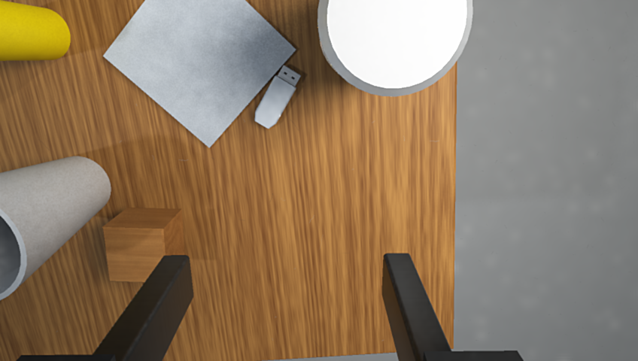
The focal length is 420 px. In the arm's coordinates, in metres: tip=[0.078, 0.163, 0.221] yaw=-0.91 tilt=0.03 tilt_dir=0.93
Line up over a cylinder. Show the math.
Cylinder: pixel (32, 33)
Where the gripper would land: (307, 146)
Error right in the picture ≈ -0.165 m
Error up in the picture ≈ 0.080 m
Picture right, in the arm's axes = (cos(yaw), sin(yaw)) = (cos(-0.91), sin(-0.91)) = (0.614, -0.790)
Picture up, in the arm's axes = (-sin(yaw), cos(yaw)) = (0.790, 0.614)
Move = error right × picture right + error up × picture up = -0.165 × (0.614, -0.790) + 0.080 × (0.790, 0.614) = (-0.038, 0.179) m
New position = tip + move = (0.078, 0.163) + (-0.038, 0.179) = (0.040, 0.342) m
Length of the move = √((-0.038)² + 0.179²) = 0.183 m
Lined up before moving (within 0.02 m)? 0.183 ≥ 0.02, so no
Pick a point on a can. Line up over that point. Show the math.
Can: pixel (394, 41)
Where the gripper would land: (307, 146)
Error right in the picture ≈ 0.042 m
Error up in the picture ≈ 0.069 m
Picture right, in the arm's axes = (cos(yaw), sin(yaw)) = (cos(-0.91), sin(-0.91)) = (0.614, -0.790)
Picture up, in the arm's axes = (-sin(yaw), cos(yaw)) = (0.790, 0.614)
Move = error right × picture right + error up × picture up = 0.042 × (0.614, -0.790) + 0.069 × (0.790, 0.614) = (0.080, 0.009) m
New position = tip + move = (0.078, 0.163) + (0.080, 0.009) = (0.158, 0.172) m
Length of the move = √(0.080² + 0.009²) = 0.081 m
Lined up before moving (within 0.02 m)? 0.081 ≥ 0.02, so no
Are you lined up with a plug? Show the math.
Plug: pixel (277, 97)
Where the gripper would land: (307, 146)
Error right in the picture ≈ -0.021 m
Error up in the picture ≈ 0.037 m
Picture right, in the arm's axes = (cos(yaw), sin(yaw)) = (cos(-0.91), sin(-0.91)) = (0.614, -0.790)
Picture up, in the arm's axes = (-sin(yaw), cos(yaw)) = (0.790, 0.614)
Move = error right × picture right + error up × picture up = -0.021 × (0.614, -0.790) + 0.037 × (0.790, 0.614) = (0.016, 0.039) m
New position = tip + move = (0.078, 0.163) + (0.016, 0.039) = (0.094, 0.202) m
Length of the move = √(0.016² + 0.039²) = 0.042 m
Lined up (within 0.02 m)? 0.042 ≥ 0.02, so no
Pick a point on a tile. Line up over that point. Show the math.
Tile: pixel (199, 59)
Where the gripper would land: (307, 146)
Error right in the picture ≈ -0.074 m
Error up in the picture ≈ 0.063 m
Picture right, in the arm's axes = (cos(yaw), sin(yaw)) = (cos(-0.91), sin(-0.91)) = (0.614, -0.790)
Picture up, in the arm's axes = (-sin(yaw), cos(yaw)) = (0.790, 0.614)
Move = error right × picture right + error up × picture up = -0.074 × (0.614, -0.790) + 0.063 × (0.790, 0.614) = (0.004, 0.097) m
New position = tip + move = (0.078, 0.163) + (0.004, 0.097) = (0.082, 0.260) m
Length of the move = √(0.004² + 0.097²) = 0.097 m
Lined up before moving (within 0.02 m)? 0.097 ≥ 0.02, so no
